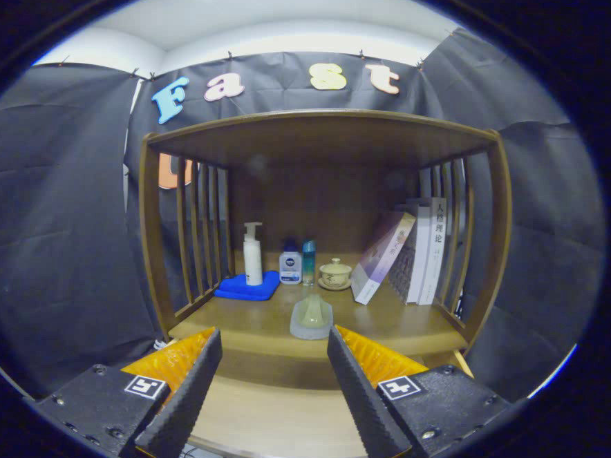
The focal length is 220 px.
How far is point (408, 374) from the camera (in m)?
0.073
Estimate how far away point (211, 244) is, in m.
0.559
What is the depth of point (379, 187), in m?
0.526
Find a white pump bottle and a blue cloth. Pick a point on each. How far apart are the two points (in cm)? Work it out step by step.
White pump bottle: pixel (249, 244), depth ≈ 56.1 cm
Blue cloth: pixel (234, 289), depth ≈ 51.8 cm
Difference in the image plane ≈ 12.8 cm
Depth difference = 56.1 − 51.8 = 4.3 cm
Total distance = √(difference in the image plane² + depth difference²) = √(12.8² + 4.3²) = 13.5 cm
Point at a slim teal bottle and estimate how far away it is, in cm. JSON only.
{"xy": [308, 263], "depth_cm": 57.9}
